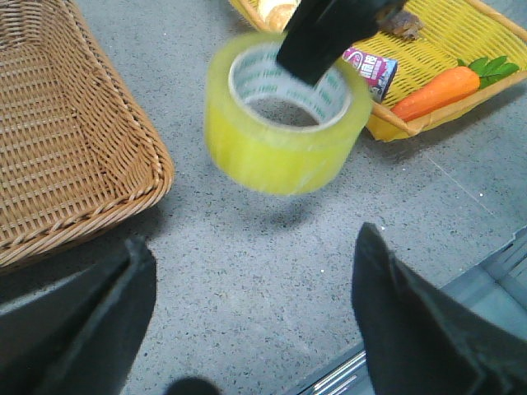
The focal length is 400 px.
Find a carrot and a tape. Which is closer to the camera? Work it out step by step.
Carrot: pixel (456, 82), depth ≈ 44.5 cm
Tape: pixel (272, 156), depth ≈ 24.0 cm
Depths: 24.0 < 44.5
Closer to the camera: tape
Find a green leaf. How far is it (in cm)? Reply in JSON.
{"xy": [476, 66], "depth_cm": 47.2}
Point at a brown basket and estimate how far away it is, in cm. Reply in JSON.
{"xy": [85, 160], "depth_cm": 35.5}
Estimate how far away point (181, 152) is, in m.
0.393
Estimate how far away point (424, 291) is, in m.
0.089
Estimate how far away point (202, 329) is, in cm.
28.4
